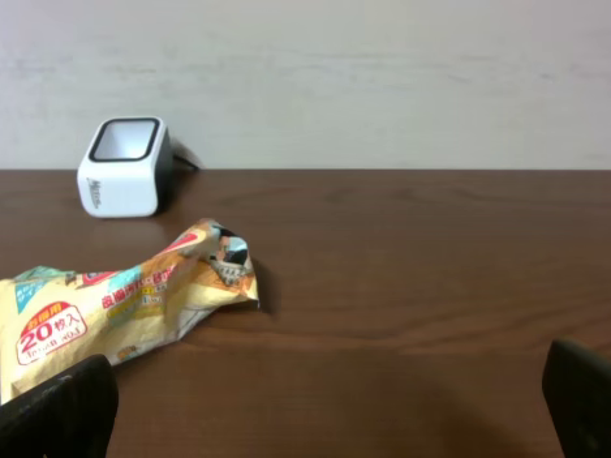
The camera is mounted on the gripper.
Is the pixel column number of the snack bag at pixel <67, 315> higher than that of the image's centre column?
no
Would the snack bag at pixel <67, 315> be in the half of this photo touching the neighbouring image if the neighbour went on the left?
yes
